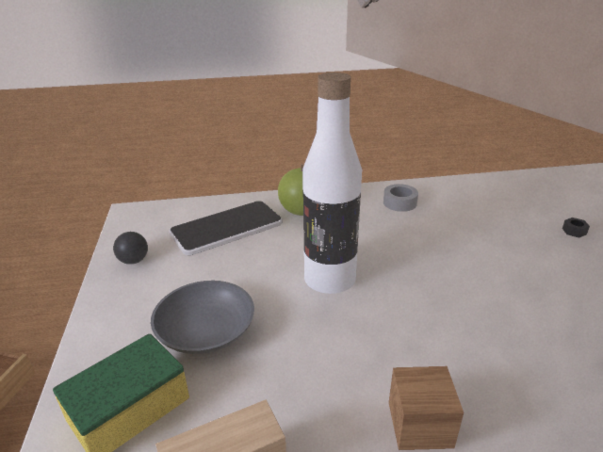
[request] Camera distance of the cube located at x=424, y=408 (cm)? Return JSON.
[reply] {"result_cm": 35.6}
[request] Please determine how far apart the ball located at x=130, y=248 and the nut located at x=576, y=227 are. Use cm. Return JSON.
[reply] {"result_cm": 55.7}
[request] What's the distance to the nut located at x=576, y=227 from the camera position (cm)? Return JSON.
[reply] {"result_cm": 61.7}
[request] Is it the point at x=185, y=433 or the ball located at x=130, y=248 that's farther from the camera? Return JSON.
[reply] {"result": "ball located at x=130, y=248"}
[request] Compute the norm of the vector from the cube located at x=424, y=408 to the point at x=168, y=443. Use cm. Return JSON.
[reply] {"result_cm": 18.6}
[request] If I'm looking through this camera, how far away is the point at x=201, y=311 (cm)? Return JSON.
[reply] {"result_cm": 50.8}
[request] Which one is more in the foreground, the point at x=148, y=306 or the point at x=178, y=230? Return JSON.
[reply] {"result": "point at x=148, y=306"}
